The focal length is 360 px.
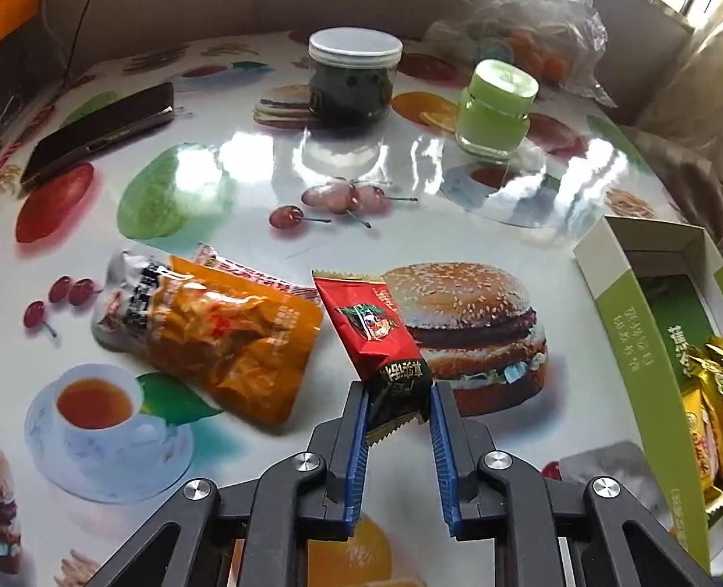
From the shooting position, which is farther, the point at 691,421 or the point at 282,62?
the point at 282,62

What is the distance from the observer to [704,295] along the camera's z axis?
0.639 ft

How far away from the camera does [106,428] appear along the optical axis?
126mm

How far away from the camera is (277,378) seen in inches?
5.43

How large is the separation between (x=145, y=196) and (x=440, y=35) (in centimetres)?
35.4

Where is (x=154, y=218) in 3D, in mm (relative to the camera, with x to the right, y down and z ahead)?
(-127, -46, 189)

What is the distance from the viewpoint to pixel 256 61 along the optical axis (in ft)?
1.01

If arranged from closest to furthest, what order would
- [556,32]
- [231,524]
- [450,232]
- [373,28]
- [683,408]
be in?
[231,524] < [683,408] < [450,232] < [556,32] < [373,28]

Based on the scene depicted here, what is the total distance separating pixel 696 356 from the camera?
158 millimetres

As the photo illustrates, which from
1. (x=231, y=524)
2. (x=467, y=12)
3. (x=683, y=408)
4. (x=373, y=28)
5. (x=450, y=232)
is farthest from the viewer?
(x=373, y=28)

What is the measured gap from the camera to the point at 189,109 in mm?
253

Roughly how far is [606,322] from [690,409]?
0.07 meters

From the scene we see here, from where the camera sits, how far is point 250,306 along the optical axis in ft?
0.47

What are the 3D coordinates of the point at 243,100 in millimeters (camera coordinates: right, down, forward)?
(-104, -164, 262)

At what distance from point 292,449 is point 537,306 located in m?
0.14

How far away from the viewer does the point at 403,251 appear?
0.623 feet

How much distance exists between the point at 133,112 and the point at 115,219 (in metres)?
0.13

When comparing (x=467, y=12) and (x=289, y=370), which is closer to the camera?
(x=289, y=370)

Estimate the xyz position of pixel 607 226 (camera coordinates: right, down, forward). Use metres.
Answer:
(0.138, -0.040, 0.166)

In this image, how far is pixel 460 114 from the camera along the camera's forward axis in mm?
234

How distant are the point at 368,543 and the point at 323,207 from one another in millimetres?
171

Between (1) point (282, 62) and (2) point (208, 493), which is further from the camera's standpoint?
(1) point (282, 62)

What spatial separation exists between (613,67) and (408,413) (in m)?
0.69
